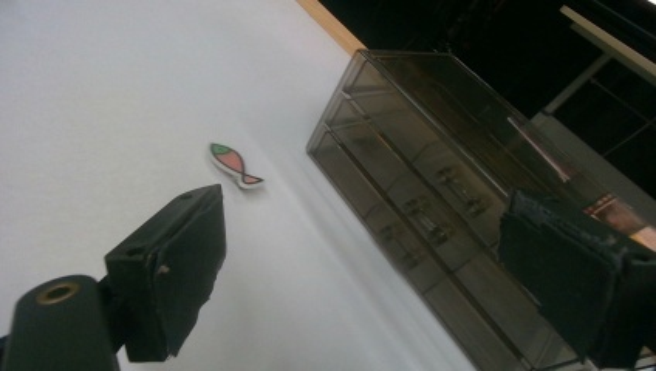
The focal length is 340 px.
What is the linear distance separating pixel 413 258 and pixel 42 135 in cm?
25.9

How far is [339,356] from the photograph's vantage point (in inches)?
7.80

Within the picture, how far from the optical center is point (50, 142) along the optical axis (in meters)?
0.211

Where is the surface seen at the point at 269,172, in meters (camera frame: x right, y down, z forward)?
(-0.046, -0.010, 0.268)

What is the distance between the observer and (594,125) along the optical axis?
56.84 inches

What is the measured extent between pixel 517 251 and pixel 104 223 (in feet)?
0.683

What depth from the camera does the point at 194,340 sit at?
0.174 m

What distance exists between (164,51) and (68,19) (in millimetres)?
78

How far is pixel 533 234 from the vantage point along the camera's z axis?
7.9cm

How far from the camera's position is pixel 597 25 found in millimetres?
909

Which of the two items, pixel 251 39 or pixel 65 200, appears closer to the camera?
pixel 65 200

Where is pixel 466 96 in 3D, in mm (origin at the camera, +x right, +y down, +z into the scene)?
(125, -80, 301)

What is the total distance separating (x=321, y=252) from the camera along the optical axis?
23.9cm

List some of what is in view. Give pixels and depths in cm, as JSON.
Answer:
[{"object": "drawers", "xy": [433, 192], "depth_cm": 22.0}]

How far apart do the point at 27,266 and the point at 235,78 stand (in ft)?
0.743

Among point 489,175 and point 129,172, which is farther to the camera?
point 129,172

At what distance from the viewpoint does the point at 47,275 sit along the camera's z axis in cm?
16.7

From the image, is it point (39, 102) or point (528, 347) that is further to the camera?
point (39, 102)
